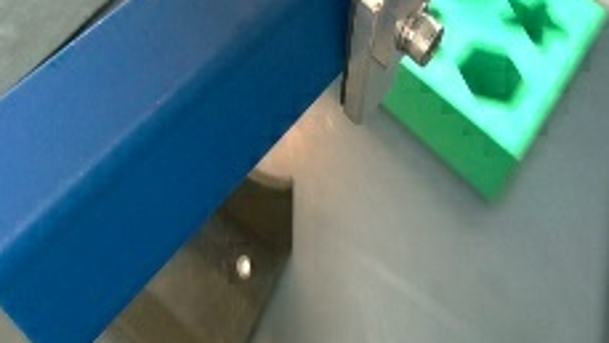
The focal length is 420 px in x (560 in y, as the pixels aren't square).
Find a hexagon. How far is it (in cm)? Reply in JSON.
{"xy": [487, 73], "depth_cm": 35.2}
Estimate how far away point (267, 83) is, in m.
0.11
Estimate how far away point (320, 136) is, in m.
0.37
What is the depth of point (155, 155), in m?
0.09
